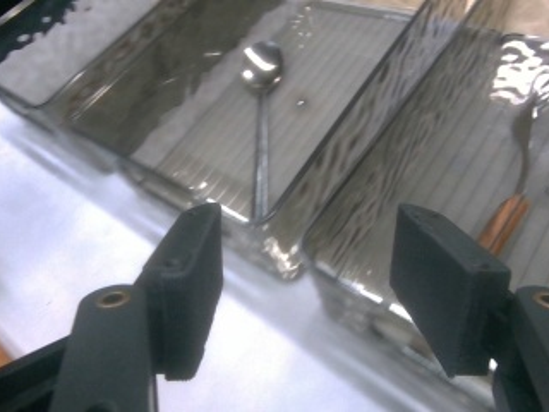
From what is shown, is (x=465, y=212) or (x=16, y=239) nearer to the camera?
(x=465, y=212)

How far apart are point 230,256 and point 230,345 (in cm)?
5.5

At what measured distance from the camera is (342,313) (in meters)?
0.188

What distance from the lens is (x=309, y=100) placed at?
0.957 ft

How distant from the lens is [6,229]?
29.6 cm

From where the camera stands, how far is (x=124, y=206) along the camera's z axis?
28.0cm

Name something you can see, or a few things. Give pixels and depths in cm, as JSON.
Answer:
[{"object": "spoon", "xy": [263, 71], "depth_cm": 29.8}, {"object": "wooden-handled fork", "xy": [505, 220], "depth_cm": 20.5}]

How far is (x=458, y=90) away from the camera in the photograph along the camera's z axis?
9.62 inches

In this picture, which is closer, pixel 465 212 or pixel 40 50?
pixel 465 212

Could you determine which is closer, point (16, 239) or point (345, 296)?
point (345, 296)

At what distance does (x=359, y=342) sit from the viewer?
0.640ft

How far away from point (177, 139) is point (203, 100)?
0.141 feet

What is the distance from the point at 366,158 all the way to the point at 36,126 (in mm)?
300

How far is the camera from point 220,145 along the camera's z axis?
0.945 feet

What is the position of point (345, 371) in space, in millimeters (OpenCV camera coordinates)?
(36, 85, 190)

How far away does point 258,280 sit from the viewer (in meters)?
0.226

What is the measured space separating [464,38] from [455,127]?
5.9 centimetres

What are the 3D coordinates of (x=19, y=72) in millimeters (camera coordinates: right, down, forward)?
(-241, -126, 349)
